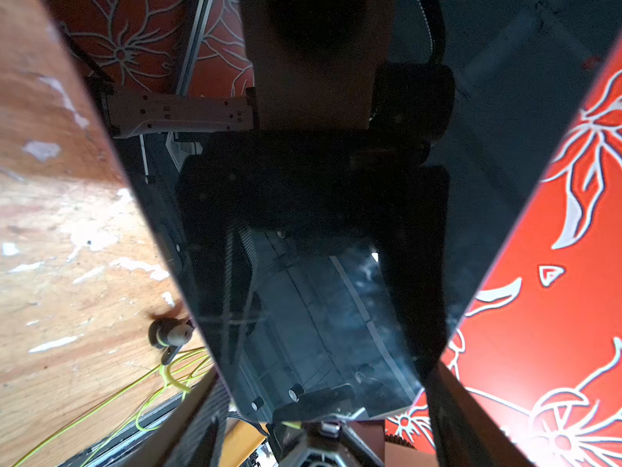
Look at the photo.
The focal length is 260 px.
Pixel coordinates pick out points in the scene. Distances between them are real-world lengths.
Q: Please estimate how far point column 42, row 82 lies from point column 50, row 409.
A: 17 cm
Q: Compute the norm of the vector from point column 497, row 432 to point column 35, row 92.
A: 14 cm
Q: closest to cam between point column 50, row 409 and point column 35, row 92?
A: point column 35, row 92
